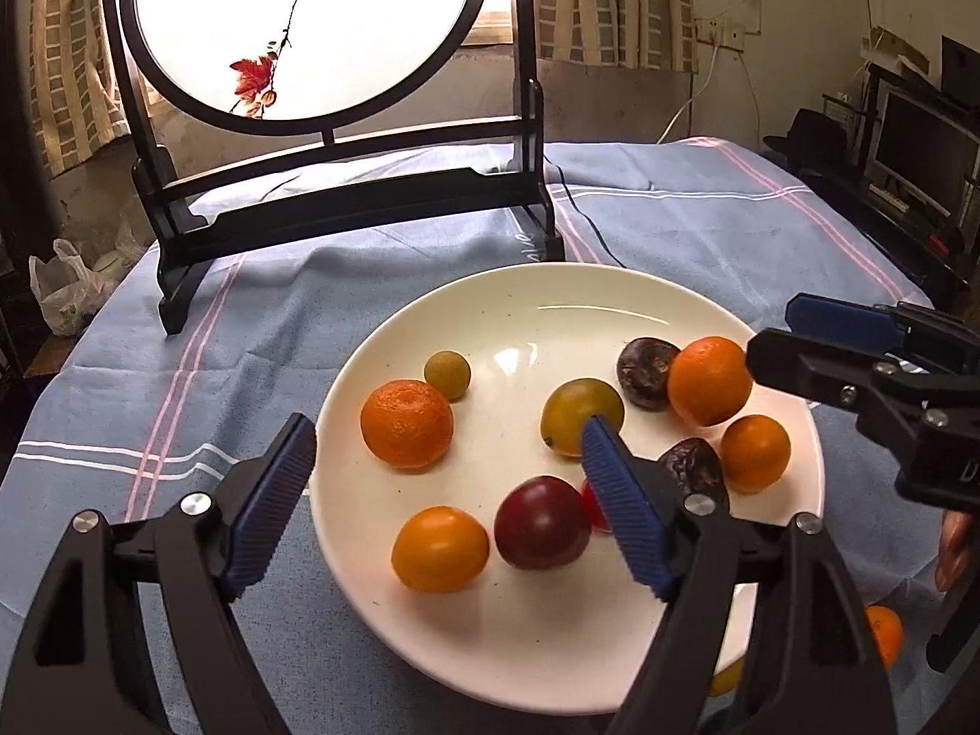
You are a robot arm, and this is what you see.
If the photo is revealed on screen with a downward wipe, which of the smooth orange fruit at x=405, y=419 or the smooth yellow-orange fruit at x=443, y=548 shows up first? The smooth orange fruit
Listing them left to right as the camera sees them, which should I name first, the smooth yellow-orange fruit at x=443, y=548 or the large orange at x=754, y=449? The smooth yellow-orange fruit
